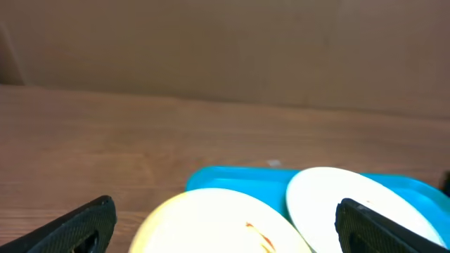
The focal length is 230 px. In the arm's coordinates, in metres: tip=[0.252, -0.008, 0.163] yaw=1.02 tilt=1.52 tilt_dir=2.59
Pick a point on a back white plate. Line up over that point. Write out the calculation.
Back white plate: at (330, 197)
Where the gripper would land: below the picture
Error right in the picture: about 0.181 m
Error up in the picture: about 0.186 m
Picture right, in the arm's axes = (cos(yaw), sin(yaw)) = (cos(1.02), sin(1.02)) = (0.523, 0.852)
Picture up, in the arm's axes = (-sin(yaw), cos(yaw)) = (-0.852, 0.523)
Move = error right * picture right + error up * picture up = 0.181 * (0.523, 0.852) + 0.186 * (-0.852, 0.523) = (-0.064, 0.251) m
New position = tip + move = (0.252, -0.008) + (-0.064, 0.251) = (0.188, 0.243) m
Distance to move = sqrt((-0.064)^2 + 0.251^2) = 0.259 m
Already lined up (within 0.02 m)? 0.259 >= 0.02, so no
